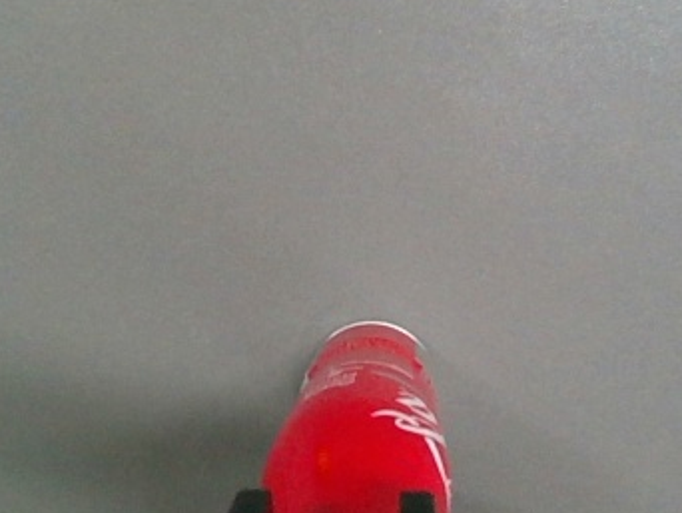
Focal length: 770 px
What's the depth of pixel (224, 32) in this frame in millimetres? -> 298 mm.
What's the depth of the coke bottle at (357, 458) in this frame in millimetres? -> 180 mm.
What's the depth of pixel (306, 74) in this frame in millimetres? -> 298 mm.
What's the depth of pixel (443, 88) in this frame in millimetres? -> 297 mm.
